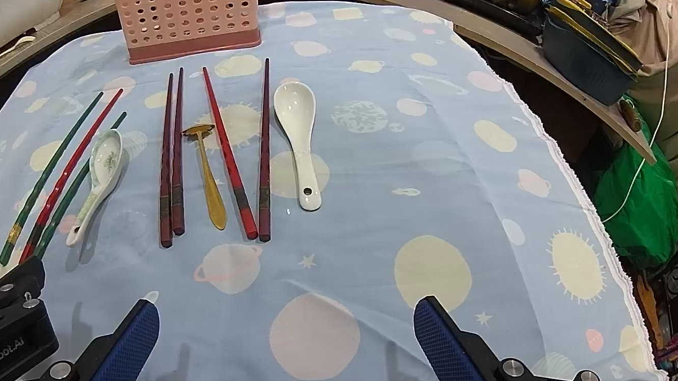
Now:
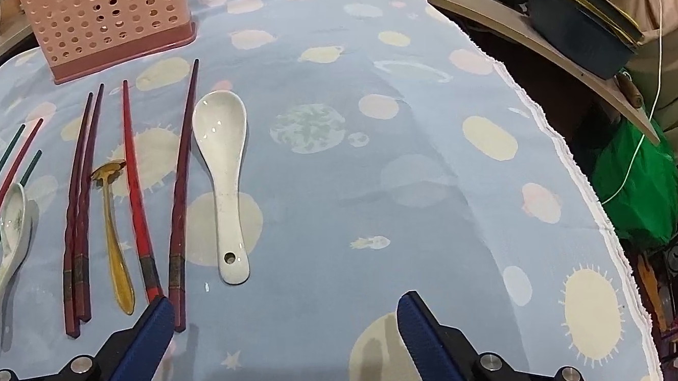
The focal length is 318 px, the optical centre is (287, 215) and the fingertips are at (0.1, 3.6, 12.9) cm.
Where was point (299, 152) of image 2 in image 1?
[353, 132]
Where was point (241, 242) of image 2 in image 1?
[315, 182]
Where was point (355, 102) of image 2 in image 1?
[394, 102]
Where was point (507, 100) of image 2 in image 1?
[511, 111]
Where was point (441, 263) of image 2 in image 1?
[456, 211]
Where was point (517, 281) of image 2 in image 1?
[513, 229]
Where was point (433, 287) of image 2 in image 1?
[451, 225]
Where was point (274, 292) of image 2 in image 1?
[339, 218]
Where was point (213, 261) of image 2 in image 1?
[293, 194]
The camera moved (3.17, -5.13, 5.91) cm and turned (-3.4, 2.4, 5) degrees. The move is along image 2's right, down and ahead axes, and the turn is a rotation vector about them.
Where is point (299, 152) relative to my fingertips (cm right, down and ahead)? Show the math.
In image 1: (353, 132)
Lens distortion: too large to triangulate
Depth by eye ≈ 20.0 cm
Right of the camera = (x − centre x) × depth / focal length = (299 − 287) × 20.0 / 318 = 0.8 cm
Down from the camera = (y − centre y) × depth / focal length = (152 − 215) × 20.0 / 318 = -4.0 cm
Offset = (right, down, depth) − fingertips = (0.8, -4.0, 20.0) − (0.1, 3.6, 12.9) = (0.7, -7.6, 7.1) cm
Would the fingertips close on that exact spot? no
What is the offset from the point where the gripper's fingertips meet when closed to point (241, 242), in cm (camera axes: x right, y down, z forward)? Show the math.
In image 1: (315, 182)
Lens distortion: small
Corrected for the turn = (315, 182) rotated by (3.4, -2.4, -5) degrees = (298, 161)
Shift in y = 161 − 242 = -81 px
Pixels from centre = 161 − 215 = -54 px
Depth = (focal length × move down − pixels from centre × move ahead) / shift = (318 × (-5.13) − (-54) × 5.91) / (-81) = (-1631.34 − (-319.14)) / (-81) = -1312.2 / (-81) = 16.2 cm
Right of the camera = (x − centre x) × depth / focal length = (241 − 287) × 16.2 / 318 = -2.3 cm
Down from the camera = (y − centre y) × depth / focal length = (242 − 215) × 16.2 / 318 = 1.4 cm
Offset = (right, down, depth) − fingertips = (-2.3, 1.4, 16.2) − (0.1, 3.6, 12.9) = (-2.4, -2.2, 3.3) cm
Would the fingertips close on that exact spot? no
